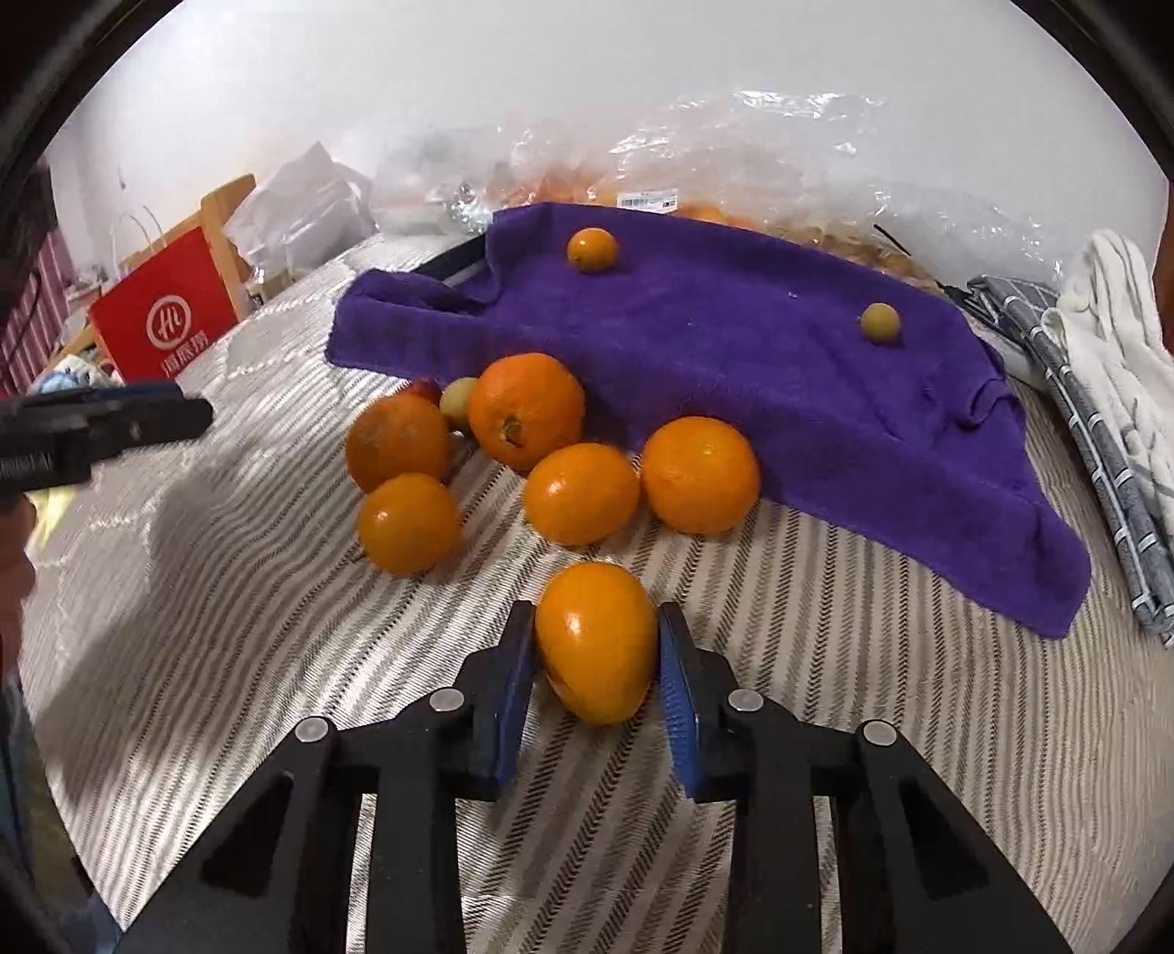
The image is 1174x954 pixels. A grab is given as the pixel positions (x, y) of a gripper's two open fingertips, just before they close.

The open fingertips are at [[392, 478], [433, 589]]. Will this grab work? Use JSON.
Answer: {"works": false, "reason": "blocked"}

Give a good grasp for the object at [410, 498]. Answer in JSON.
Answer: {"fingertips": [[335, 586], [502, 500]]}

